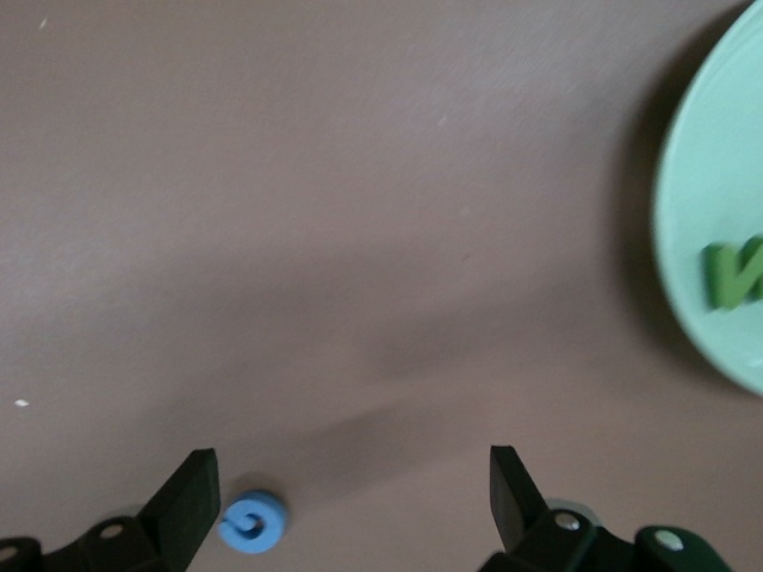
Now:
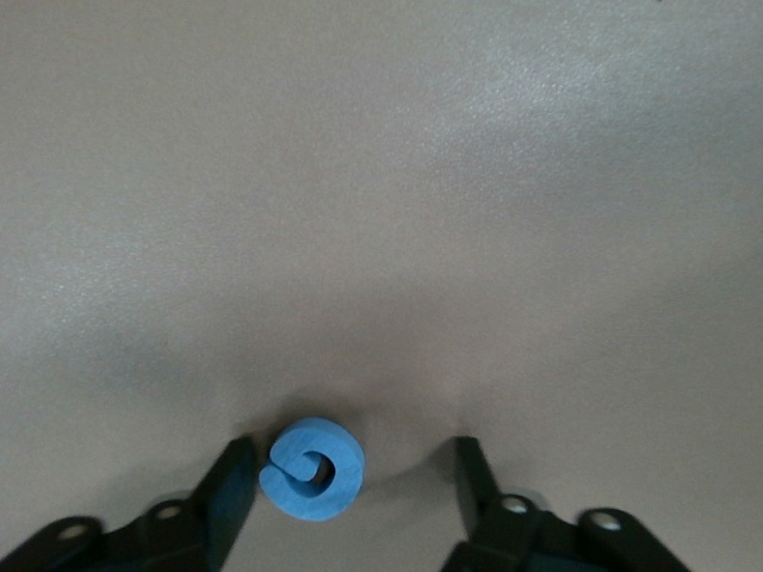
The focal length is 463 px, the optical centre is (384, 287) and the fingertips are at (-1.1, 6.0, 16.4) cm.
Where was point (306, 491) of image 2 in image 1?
[247, 536]
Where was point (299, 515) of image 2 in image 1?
[243, 550]
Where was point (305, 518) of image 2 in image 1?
[246, 552]
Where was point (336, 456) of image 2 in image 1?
[266, 517]
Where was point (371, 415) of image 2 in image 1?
[305, 486]
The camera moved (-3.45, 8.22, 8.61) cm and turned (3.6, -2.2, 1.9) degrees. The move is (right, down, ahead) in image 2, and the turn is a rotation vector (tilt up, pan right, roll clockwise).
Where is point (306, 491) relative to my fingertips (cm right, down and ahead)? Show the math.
In image 1: (247, 536)
Lens distortion: small
With the camera's turn undone = (247, 536) rotated by (-3.6, 2.2, -1.9) degrees = (270, 576)
Disparity in y = 576 − 491 = 85 px
Pixels from centre = 576 − 287 = 289 px
Depth = (focal length × move down − pixels from centre × move ahead) ÷ disparity = (463 × 8.22 − 289 × 8.61) ÷ 85 = (3805.86 − 2488.29) ÷ 85 = 1317.57 ÷ 85 = 15.5 cm
Right of the camera = (x − centre x) × depth ÷ focal length = (306 − 384) × 15.5 ÷ 463 = -2.6 cm
Down from the camera = (y − centre y) × depth ÷ focal length = (491 − 287) × 15.5 ÷ 463 = 6.8 cm
From the fingertips = (right, down, depth) − fingertips = (-2.6, 6.8, 15.5) − (-1.1, 6.0, 16.4) = (-1.5, 0.8, -0.9) cm
Would closing now pinch that exact spot? yes
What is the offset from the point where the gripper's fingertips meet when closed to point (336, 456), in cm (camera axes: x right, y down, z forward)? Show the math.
In image 1: (266, 517)
Lens distortion: small
With the camera's turn undone = (266, 517) rotated by (-3.6, 2.2, -1.9) degrees = (289, 556)
Disparity in y = 556 − 456 = 100 px
Pixels from centre = 556 − 287 = 269 px
Depth = (focal length × move down − pixels from centre × move ahead) ÷ disparity = (463 × 8.22 − 269 × 8.61) ÷ 100 = (3805.86 − 2316.09) ÷ 100 = 1489.77 ÷ 100 = 14.9 cm
Right of the camera = (x − centre x) × depth ÷ focal length = (336 − 384) × 14.9 ÷ 463 = -1.5 cm
Down from the camera = (y − centre y) × depth ÷ focal length = (456 − 287) × 14.9 ÷ 463 = 5.4 cm
From the fingertips = (right, down, depth) − fingertips = (-1.5, 5.4, 14.9) − (-1.1, 6.0, 16.4) = (-0.4, -0.6, -1.5) cm
Would closing now pinch that exact spot? yes
